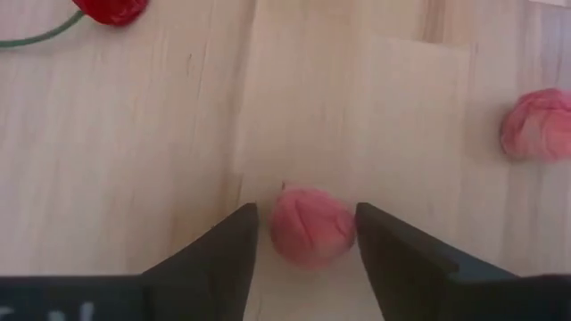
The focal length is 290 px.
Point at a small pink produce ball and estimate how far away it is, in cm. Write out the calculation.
Pixel: (311, 226)
Edges: (271, 212), (353, 245)
Size in pixels = sqrt((353 - 271)^2 + (245 - 212)^2) = 88 px
Physical size: about 3.1 cm
Depth = focal length * physical size / size in pixels = 290 * 3.1 / 88 = 10.2 cm
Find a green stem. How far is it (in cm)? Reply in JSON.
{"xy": [55, 32], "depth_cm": 11.2}
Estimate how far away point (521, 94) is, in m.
0.122
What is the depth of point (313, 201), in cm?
10.2
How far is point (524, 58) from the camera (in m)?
0.123
